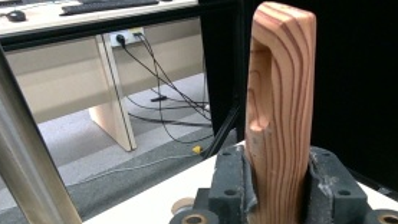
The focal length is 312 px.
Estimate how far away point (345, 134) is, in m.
1.364
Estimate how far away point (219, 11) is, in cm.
136.1
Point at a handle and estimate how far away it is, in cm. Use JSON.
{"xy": [279, 121], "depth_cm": 8.2}
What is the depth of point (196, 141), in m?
2.070
